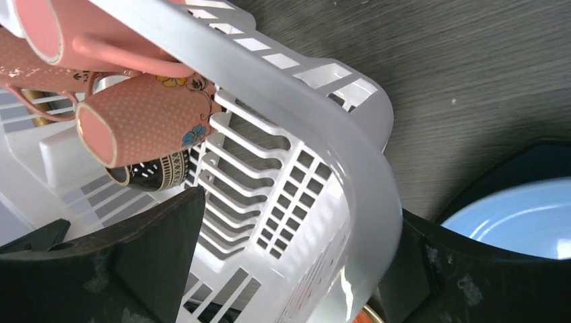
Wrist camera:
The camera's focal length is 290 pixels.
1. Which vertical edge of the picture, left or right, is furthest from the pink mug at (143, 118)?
Right.
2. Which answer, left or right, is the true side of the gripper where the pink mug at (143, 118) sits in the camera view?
Left.
